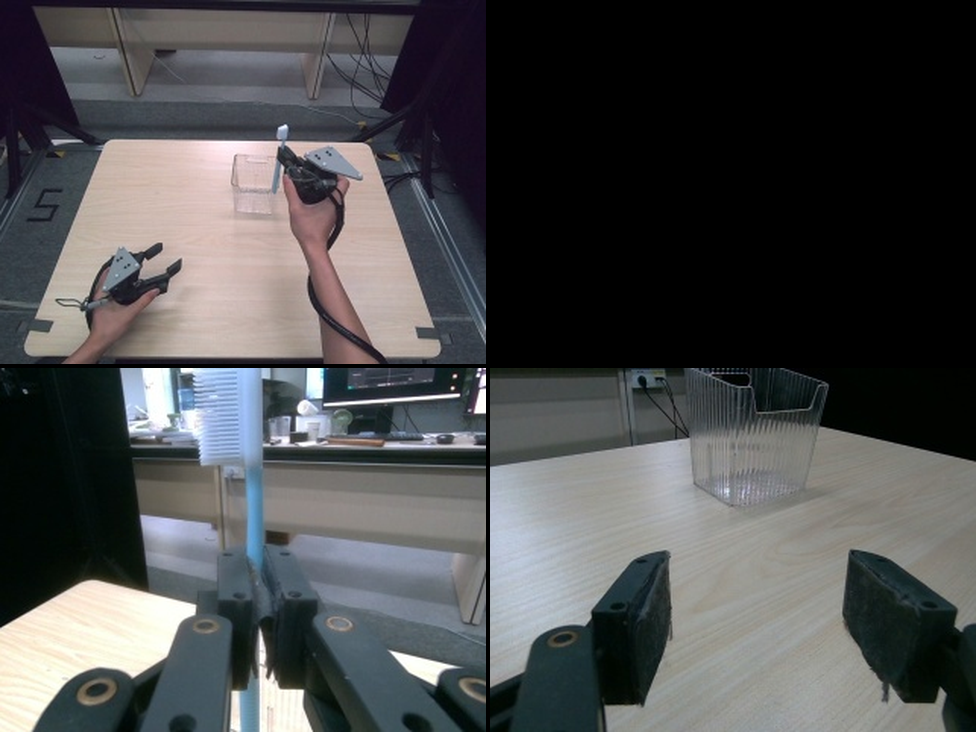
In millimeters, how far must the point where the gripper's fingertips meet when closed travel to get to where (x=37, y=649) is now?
455

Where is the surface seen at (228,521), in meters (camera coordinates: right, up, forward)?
(-0.082, 0.155, 1.820)

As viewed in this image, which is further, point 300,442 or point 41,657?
point 300,442

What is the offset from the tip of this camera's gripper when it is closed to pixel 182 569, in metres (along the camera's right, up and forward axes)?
(-0.391, -0.116, 2.000)

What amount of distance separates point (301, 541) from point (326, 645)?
94.73 inches

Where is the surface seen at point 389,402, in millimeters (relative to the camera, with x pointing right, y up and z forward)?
(750, 761, 1734)

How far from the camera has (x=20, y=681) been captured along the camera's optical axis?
1.269 ft

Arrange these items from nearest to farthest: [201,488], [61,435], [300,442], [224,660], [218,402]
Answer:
[224,660] → [218,402] → [61,435] → [300,442] → [201,488]

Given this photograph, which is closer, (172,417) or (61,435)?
(61,435)

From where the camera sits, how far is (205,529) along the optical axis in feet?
8.975

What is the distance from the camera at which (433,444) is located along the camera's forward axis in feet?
3.255

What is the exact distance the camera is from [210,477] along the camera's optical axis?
5.646 feet

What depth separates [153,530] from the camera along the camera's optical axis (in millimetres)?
2763

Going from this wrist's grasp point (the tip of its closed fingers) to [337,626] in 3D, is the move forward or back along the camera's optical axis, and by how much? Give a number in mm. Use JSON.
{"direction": "back", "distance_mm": 40}

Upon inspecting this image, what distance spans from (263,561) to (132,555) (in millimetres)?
1493

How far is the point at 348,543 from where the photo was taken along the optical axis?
238.2cm

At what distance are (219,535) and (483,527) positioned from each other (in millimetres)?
1179

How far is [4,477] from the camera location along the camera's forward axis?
1126mm

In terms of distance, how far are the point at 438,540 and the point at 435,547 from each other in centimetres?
3.7

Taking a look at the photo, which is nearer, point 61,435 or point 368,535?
point 61,435

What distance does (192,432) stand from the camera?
5.918 ft

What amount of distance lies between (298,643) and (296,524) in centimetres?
161.0

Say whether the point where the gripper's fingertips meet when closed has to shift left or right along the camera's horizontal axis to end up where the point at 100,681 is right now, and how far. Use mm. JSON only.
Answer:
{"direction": "left", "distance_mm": 27}

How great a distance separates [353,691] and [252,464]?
6.3 centimetres

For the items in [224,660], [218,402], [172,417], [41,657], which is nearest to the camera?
[224,660]

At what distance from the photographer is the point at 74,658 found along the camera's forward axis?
0.422 metres

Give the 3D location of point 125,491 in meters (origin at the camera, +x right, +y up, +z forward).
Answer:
(-0.499, 0.248, 1.369)
